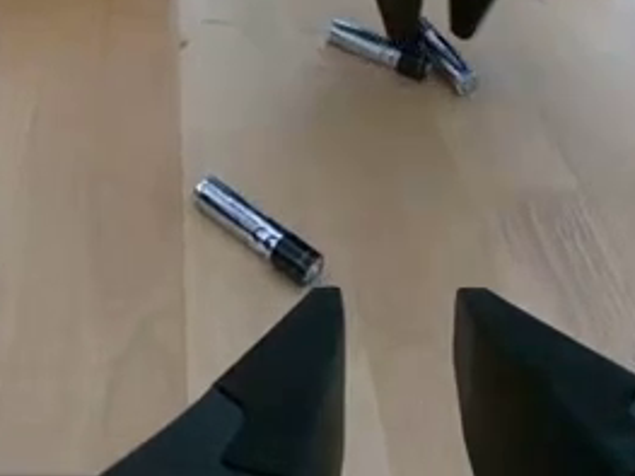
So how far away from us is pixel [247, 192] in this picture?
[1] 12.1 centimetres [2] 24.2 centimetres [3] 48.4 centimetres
[2]
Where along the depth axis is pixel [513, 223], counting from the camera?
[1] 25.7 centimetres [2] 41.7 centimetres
[1]
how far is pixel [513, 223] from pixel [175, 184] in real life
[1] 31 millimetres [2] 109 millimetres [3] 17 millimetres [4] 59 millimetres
[2]
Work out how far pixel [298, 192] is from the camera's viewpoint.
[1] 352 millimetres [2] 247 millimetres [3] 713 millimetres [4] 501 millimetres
[2]
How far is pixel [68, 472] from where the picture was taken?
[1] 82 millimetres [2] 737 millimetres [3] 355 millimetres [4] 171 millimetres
[4]
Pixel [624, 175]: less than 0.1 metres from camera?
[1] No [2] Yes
[1]
